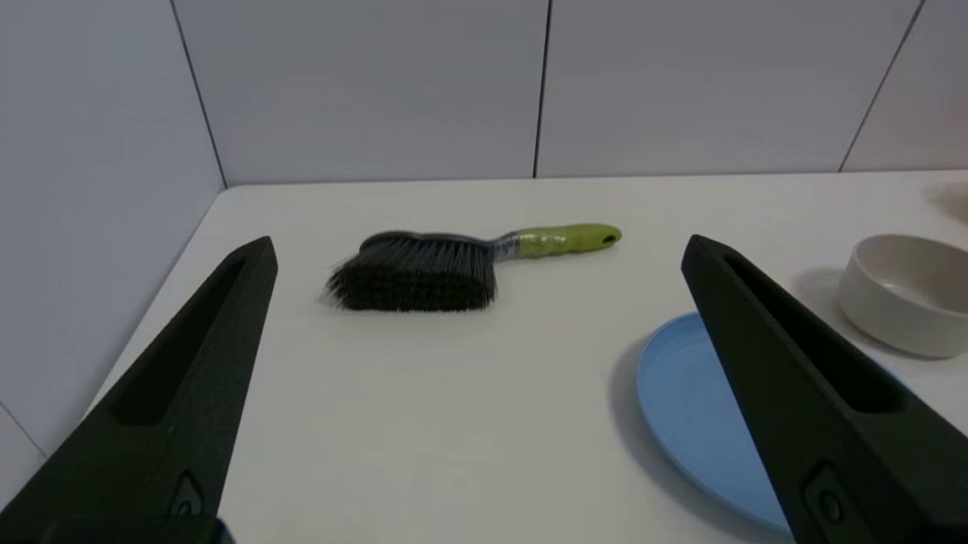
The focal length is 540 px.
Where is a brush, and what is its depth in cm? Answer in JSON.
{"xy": [417, 271], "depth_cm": 48.0}
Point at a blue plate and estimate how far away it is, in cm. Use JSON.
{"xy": [689, 405], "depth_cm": 40.7}
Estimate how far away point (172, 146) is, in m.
0.567
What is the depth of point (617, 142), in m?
0.681
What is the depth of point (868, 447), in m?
0.069
